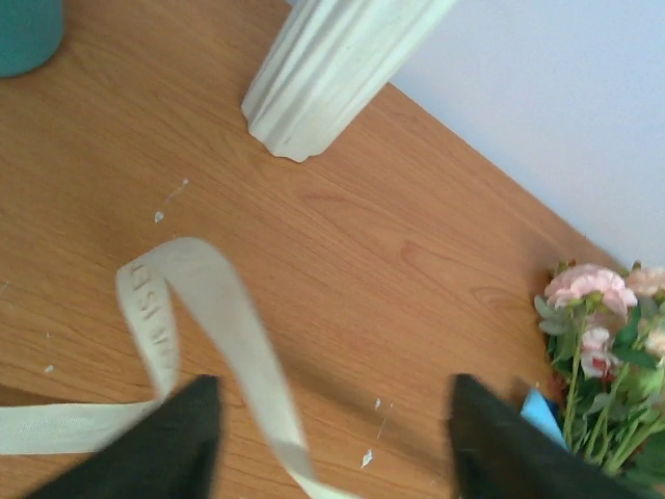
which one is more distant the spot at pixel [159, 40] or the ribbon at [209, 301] the spot at pixel [159, 40]
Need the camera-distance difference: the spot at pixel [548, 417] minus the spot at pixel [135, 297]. 0.118 m
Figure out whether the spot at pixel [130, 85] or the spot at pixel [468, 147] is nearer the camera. the spot at pixel [130, 85]
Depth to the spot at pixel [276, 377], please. 0.268 m
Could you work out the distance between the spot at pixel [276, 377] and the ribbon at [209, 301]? 0.067 m
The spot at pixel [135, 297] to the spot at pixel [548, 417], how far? 0.354 m
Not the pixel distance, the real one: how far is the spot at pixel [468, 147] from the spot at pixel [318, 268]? 0.290 m
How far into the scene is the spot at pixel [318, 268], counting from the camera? 0.319 m
